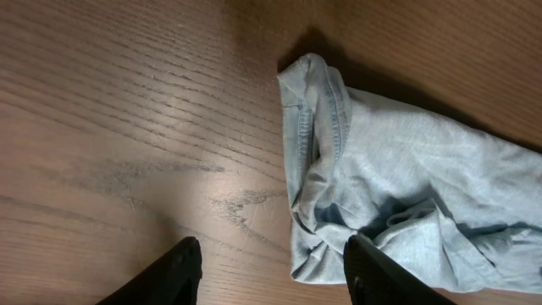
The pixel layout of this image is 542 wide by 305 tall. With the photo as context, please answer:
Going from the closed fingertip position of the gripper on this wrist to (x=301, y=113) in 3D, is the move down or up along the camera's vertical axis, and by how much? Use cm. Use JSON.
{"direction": "up", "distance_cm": 5.9}

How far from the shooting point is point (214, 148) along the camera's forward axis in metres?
0.190

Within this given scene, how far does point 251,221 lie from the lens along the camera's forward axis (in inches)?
8.93

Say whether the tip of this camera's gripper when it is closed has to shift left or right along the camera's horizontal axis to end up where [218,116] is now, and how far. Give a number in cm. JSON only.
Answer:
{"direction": "left", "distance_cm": 3.4}

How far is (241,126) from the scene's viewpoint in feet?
0.604

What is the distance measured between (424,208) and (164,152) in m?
0.204

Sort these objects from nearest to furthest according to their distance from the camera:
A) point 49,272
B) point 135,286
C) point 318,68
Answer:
point 135,286 < point 318,68 < point 49,272

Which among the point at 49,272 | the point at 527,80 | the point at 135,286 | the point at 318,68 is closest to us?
the point at 135,286

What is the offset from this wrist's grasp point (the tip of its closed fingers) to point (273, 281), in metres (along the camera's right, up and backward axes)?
(0.001, -0.092, -0.172)

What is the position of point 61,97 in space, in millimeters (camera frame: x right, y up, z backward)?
(-126, 32, -161)

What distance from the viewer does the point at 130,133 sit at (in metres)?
0.177

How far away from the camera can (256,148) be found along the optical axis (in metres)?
0.194

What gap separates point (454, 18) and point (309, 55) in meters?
0.092

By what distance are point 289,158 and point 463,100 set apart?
131 mm

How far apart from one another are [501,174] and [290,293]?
0.720ft

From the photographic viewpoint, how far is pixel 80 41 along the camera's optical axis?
0.148 metres

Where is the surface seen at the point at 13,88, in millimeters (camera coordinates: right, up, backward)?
(-149, 37, -156)

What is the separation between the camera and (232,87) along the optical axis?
17.1 cm

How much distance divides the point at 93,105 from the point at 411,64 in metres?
0.201

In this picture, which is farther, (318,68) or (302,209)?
(302,209)

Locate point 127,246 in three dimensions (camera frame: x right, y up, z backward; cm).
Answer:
(-11.9, -7.7, -22.4)

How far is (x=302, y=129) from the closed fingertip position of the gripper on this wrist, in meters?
0.104

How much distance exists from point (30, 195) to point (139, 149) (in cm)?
8.6

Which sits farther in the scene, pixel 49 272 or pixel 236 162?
pixel 49 272

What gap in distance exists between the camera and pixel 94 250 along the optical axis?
22.2 centimetres

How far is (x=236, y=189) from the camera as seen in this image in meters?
0.209
